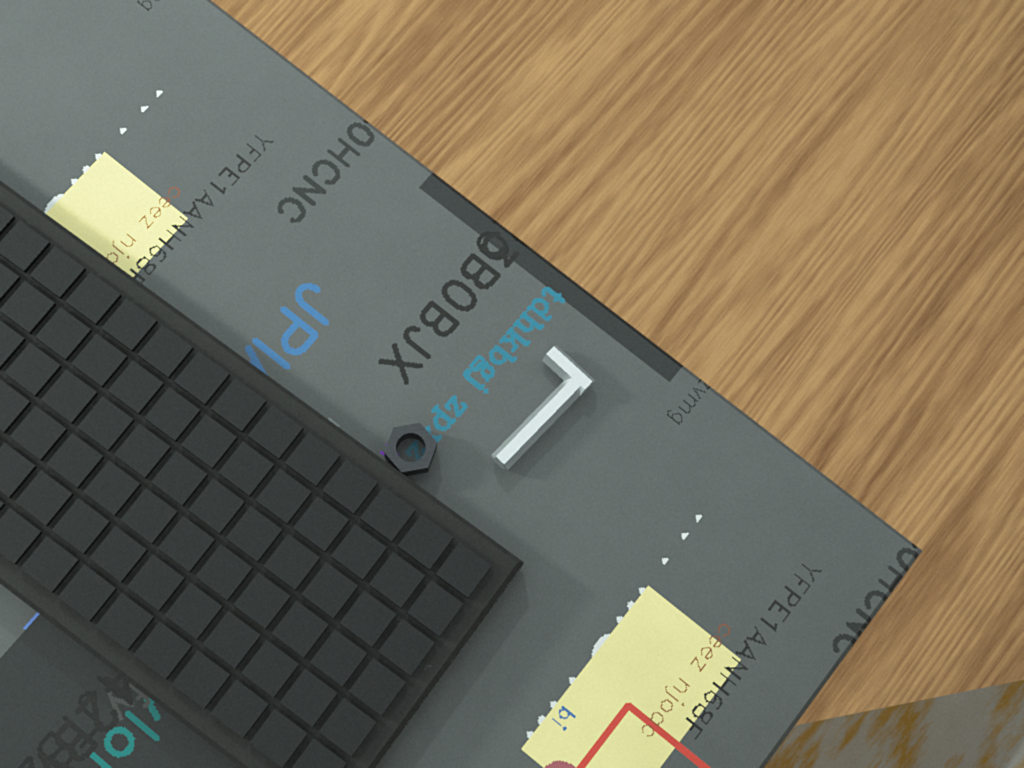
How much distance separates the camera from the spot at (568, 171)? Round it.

171 cm.

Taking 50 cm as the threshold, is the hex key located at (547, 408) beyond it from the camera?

Yes.

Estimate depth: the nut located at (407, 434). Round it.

65 cm.

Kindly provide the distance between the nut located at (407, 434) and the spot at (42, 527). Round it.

15 cm.

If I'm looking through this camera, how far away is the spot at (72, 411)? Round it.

63 cm.

